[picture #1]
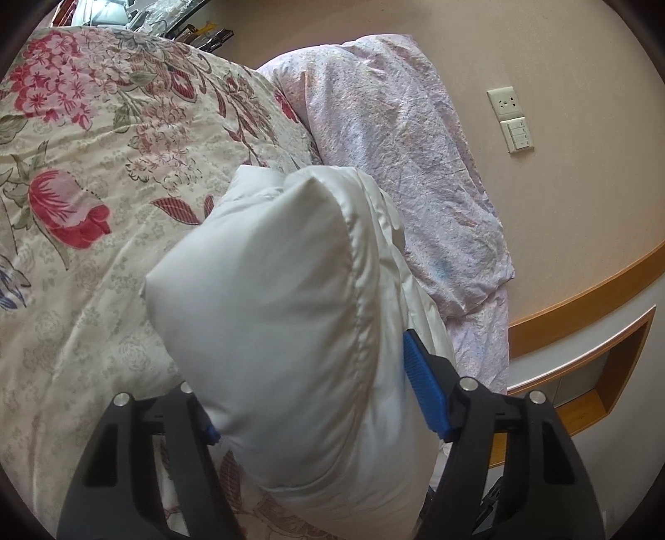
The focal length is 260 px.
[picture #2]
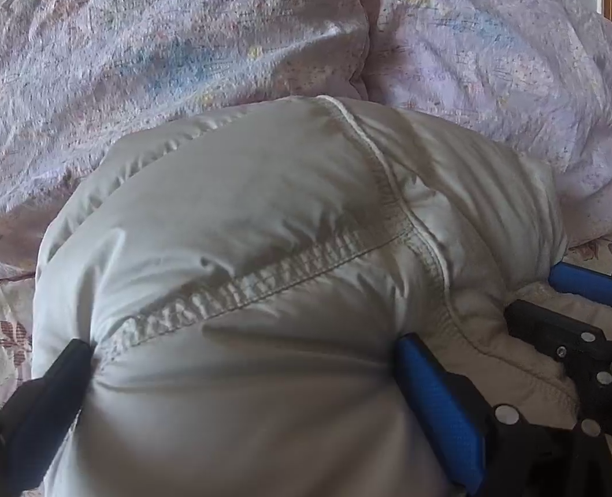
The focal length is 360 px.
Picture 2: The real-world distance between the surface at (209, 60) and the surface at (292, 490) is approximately 0.239 meters.
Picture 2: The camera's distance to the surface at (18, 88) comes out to 0.182 meters.
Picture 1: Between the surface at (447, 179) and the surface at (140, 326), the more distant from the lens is the surface at (447, 179).
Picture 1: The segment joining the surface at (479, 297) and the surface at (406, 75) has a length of 0.500 meters.
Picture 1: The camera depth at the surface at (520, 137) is 0.443 meters.
